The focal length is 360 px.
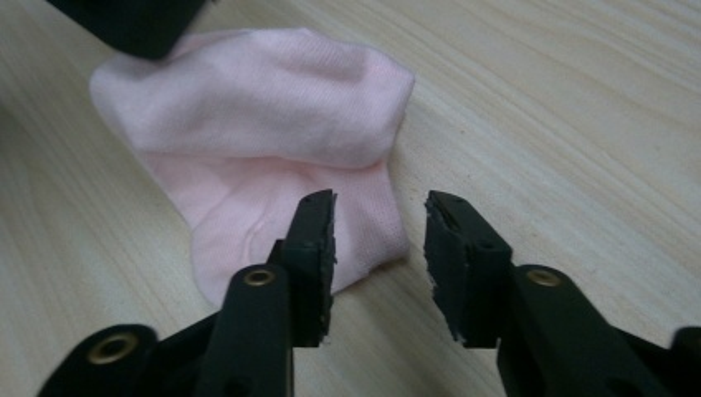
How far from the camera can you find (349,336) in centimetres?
11.6

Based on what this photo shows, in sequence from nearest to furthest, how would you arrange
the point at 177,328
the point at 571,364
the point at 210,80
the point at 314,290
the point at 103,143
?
the point at 571,364 < the point at 314,290 < the point at 210,80 < the point at 177,328 < the point at 103,143

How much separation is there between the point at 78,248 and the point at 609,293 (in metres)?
0.187

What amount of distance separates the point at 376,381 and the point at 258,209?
2.73 inches

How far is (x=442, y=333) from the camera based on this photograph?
0.114 metres

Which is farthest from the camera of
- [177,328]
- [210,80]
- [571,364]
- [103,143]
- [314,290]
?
[103,143]

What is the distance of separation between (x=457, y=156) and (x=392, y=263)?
0.047 m

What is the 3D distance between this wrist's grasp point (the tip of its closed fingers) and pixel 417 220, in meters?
0.021

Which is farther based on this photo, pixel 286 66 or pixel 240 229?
pixel 240 229

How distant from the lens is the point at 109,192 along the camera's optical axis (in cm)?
14.2

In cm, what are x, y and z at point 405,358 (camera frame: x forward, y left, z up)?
(11.3, -1.8, -5.0)

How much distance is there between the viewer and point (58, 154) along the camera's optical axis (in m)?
0.150

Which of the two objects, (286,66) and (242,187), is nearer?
(286,66)

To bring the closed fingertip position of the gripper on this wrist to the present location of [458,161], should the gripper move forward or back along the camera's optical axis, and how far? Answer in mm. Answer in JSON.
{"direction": "forward", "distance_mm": 21}

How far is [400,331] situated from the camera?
115 millimetres

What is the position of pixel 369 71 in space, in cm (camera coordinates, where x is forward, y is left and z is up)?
(10.8, -0.6, 3.8)

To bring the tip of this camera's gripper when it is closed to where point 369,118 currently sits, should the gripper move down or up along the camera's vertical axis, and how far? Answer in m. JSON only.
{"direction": "up", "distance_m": 0.030}

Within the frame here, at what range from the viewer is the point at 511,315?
6.8cm

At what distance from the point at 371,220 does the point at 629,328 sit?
86mm

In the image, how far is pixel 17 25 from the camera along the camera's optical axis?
0.179 meters

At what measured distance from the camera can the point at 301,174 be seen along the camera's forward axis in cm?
12.4

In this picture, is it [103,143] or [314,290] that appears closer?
[314,290]

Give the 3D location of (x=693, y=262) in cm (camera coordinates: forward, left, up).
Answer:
(11.5, -11.0, -2.1)

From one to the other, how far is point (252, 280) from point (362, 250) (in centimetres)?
6.0

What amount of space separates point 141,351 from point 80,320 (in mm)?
97

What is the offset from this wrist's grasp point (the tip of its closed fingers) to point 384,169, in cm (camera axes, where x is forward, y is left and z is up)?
(1.6, -0.3, 1.7)

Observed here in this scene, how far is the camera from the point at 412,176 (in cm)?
13.3
